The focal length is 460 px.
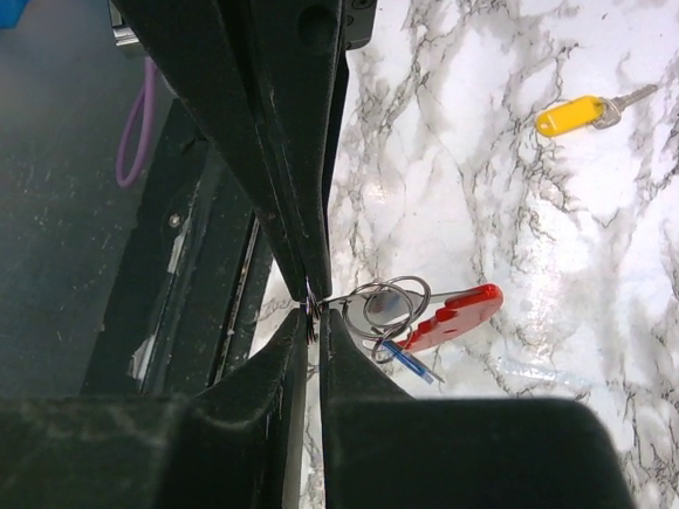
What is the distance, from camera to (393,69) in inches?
16.41

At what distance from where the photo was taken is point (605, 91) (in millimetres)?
356

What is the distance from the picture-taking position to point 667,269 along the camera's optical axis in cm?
30.8

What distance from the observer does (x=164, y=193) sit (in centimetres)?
44.3

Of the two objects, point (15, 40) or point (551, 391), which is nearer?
point (551, 391)

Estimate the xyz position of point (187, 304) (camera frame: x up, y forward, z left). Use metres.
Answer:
(-0.044, 0.403, 0.134)

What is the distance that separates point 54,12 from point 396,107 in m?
0.489

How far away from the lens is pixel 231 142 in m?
0.106

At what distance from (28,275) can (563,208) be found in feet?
1.643

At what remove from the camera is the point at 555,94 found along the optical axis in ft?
1.204

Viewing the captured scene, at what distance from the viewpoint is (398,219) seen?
0.372 meters

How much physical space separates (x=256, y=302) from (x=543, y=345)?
8.79 inches

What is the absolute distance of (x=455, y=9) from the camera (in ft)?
1.369

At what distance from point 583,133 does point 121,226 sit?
416mm

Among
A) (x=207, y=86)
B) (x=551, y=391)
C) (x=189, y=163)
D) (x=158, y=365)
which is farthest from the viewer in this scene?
(x=189, y=163)

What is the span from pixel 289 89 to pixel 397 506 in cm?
8.8

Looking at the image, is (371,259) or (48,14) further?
(48,14)

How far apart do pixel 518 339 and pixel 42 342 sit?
42.3 centimetres

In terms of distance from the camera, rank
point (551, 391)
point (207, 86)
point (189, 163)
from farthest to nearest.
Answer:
point (189, 163), point (551, 391), point (207, 86)

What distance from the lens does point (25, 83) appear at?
0.557 metres

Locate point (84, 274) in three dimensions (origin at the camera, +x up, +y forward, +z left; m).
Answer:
(-0.019, 0.441, 0.248)

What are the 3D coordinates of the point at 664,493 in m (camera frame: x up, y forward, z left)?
(-0.143, 0.273, -0.194)

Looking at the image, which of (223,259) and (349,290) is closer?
(349,290)
